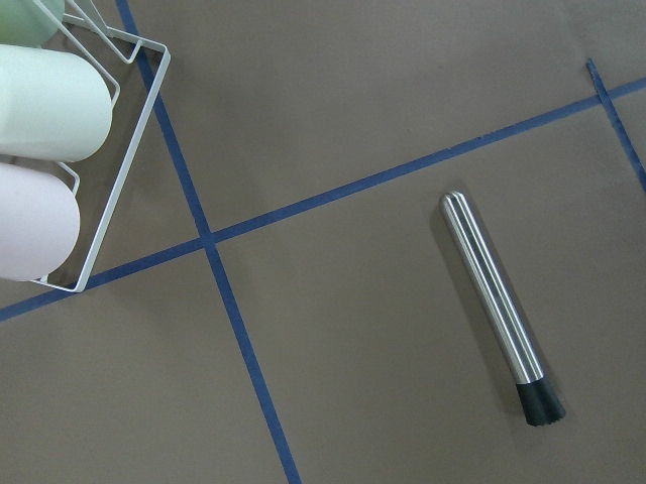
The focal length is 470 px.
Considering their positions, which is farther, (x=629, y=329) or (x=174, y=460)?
(x=629, y=329)

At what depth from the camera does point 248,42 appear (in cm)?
43.5

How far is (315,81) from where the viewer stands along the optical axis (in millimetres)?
435

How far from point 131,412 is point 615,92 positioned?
532mm

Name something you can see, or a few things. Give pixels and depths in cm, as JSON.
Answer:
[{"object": "steel muddler", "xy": [501, 301], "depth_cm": 40.8}]

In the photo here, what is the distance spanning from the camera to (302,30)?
1.447ft

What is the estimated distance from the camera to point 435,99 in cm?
44.2

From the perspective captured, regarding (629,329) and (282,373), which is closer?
(282,373)

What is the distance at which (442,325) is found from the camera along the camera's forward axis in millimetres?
413

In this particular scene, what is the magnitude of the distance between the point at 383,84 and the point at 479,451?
339 mm

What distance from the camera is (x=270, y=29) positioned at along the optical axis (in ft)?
1.439

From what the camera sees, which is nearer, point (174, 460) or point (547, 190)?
point (174, 460)

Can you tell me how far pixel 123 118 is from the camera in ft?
1.359

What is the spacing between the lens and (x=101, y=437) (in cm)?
37.8

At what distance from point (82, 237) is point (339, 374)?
0.247 metres

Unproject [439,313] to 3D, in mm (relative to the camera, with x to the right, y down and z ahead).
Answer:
(102, 60, 414)

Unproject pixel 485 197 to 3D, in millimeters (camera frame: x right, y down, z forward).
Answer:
(149, -44, 432)

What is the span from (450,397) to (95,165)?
1.203 feet
